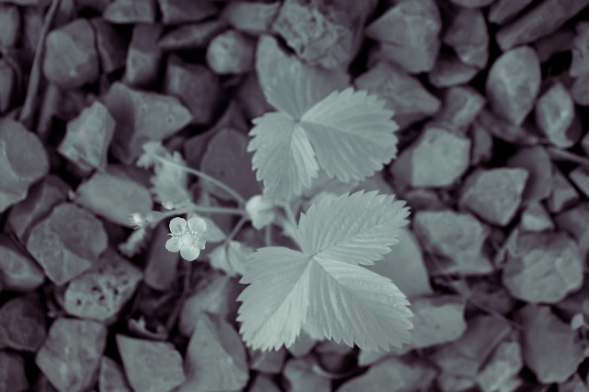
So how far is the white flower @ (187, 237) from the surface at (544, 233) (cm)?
Approximately 15.2 cm.
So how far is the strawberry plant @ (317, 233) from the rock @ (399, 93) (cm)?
Approximately 8.2 cm.
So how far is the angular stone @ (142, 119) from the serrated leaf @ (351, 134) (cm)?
Approximately 8.5 cm.
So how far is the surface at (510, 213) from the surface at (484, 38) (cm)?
Approximately 7.0 cm.
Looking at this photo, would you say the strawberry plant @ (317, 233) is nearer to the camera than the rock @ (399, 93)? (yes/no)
yes
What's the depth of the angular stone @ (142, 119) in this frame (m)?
0.320 m.
